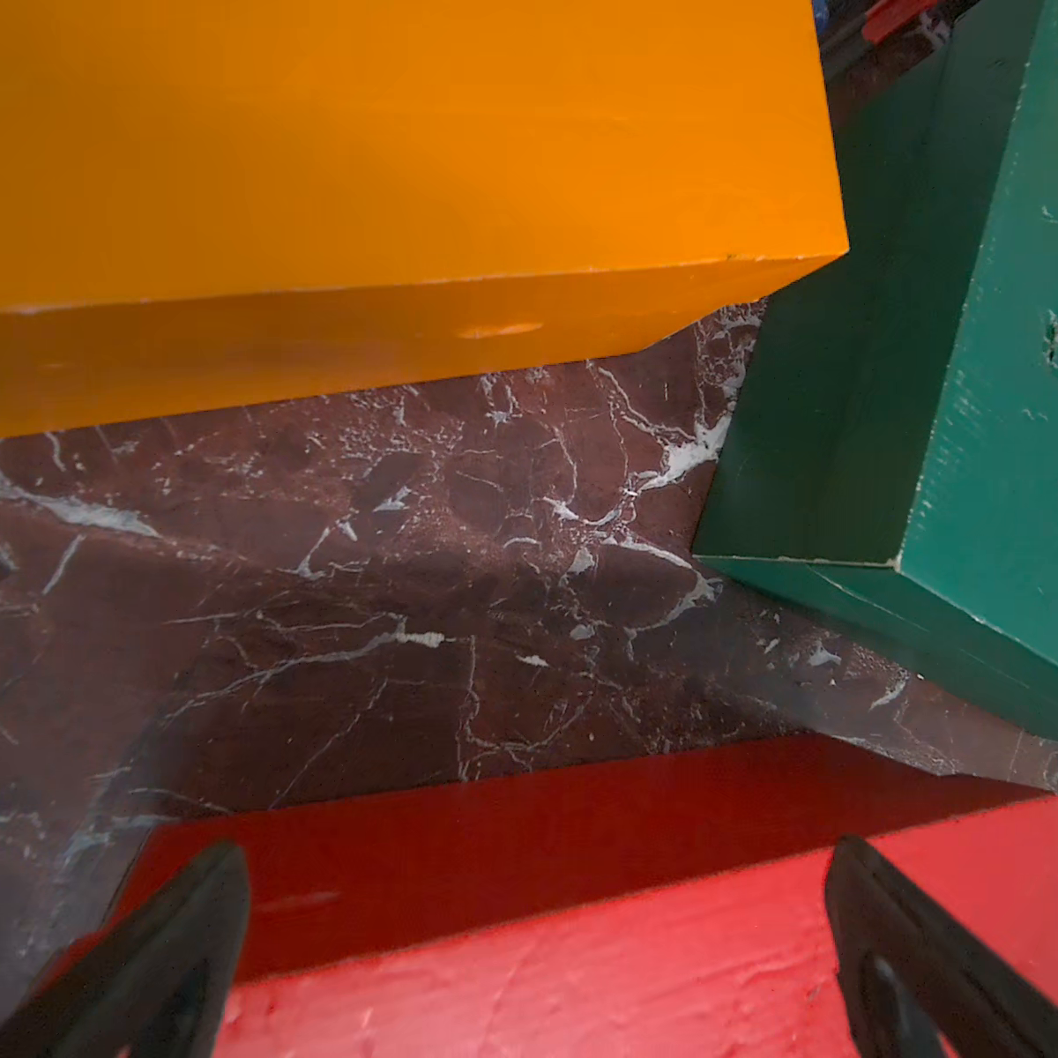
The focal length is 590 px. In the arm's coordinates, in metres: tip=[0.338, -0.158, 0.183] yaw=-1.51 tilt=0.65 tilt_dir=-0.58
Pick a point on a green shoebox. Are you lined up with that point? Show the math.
Green shoebox: at (1038, 460)
Going straight down, the gripper lands at: (368, 670)
Offset right in the image ≈ 0.232 m
Offset up in the image ≈ 0.078 m
Image right, in the arm's axes = (cos(yaw), sin(yaw)) = (cos(-1.51), sin(-1.51)) = (0.061, -0.998)
Image up, in the arm's axes = (-sin(yaw), cos(yaw)) = (0.998, 0.061)
Move = offset right × image right + offset up × image up = 0.232 × (0.061, -0.998) + 0.078 × (0.998, 0.061) = (0.092, -0.227) m
Goal = tip + move = (0.338, -0.158) + (0.092, -0.227) = (0.430, -0.385) m
Distance to move = √(0.092² + (-0.227)²) = 0.245 m
Lined up (within 0.02 m)? 0.245 ≥ 0.02, so no
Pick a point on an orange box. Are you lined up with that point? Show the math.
Orange box: at (38, 214)
Going straight down, the gripper lands at: (368, 670)
Offset right in the image ≈ -0.079 m
Offset up in the image ≈ 0.106 m
Image right, in the arm's axes = (cos(yaw), sin(yaw)) = (cos(-1.51), sin(-1.51)) = (0.061, -0.998)
Image up, in the arm's axes = (-sin(yaw), cos(yaw)) = (0.998, 0.061)
Move = offset right × image right + offset up × image up = -0.079 × (0.061, -0.998) + 0.106 × (0.998, 0.061) = (0.101, 0.085) m
Goal = tip + move = (0.338, -0.158) + (0.101, 0.085) = (0.439, -0.073) m
Distance to move = √(0.101² + 0.085²) = 0.132 m
Lined up (within 0.02 m)? 0.132 ≥ 0.02, so no
